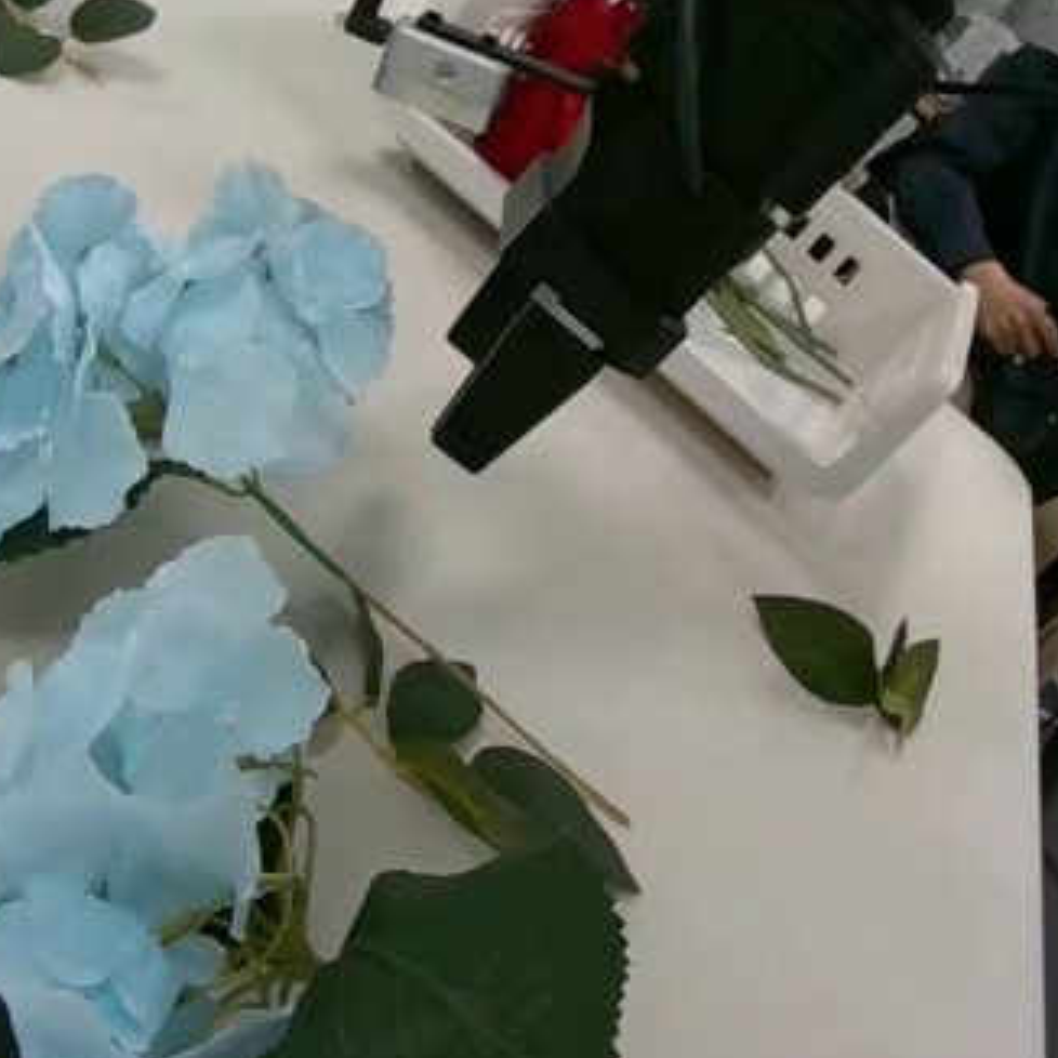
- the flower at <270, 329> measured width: 6.7 centimetres
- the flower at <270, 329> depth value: 37.2 centimetres
